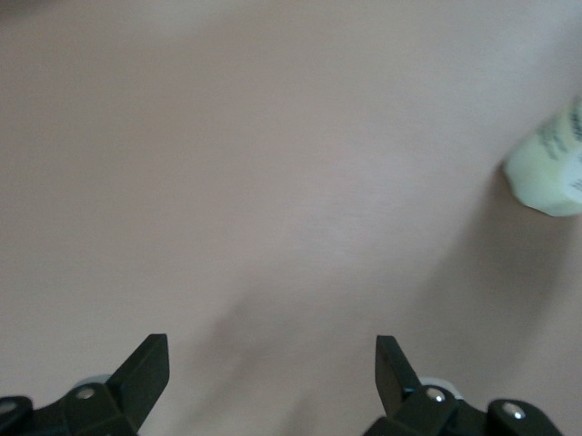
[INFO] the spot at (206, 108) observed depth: 27 cm
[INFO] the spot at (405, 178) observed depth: 27 cm
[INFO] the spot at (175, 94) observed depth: 27 cm
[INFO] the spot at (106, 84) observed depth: 26 cm
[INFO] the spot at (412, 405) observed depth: 10 cm
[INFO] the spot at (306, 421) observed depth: 20 cm
